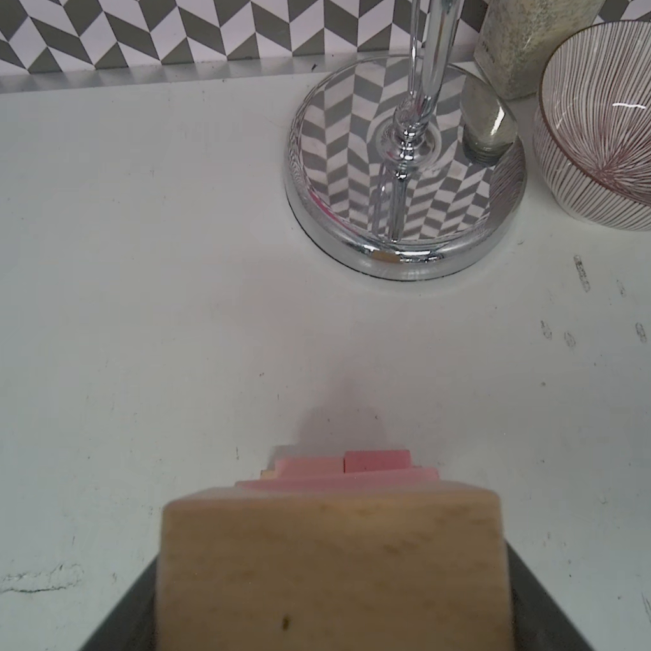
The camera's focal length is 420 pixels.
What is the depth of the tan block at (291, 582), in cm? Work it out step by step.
Actual span: about 5.7 cm
Edge pixels: (157, 582), (507, 582)
Span in pixels = 507 - 157 = 350 px
Distance from the camera = focal length * actual span / span in pixels = 420 * 5.7 / 350 = 6.8 cm
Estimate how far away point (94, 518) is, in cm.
20.4
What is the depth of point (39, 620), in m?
0.190
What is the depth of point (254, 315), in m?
0.240
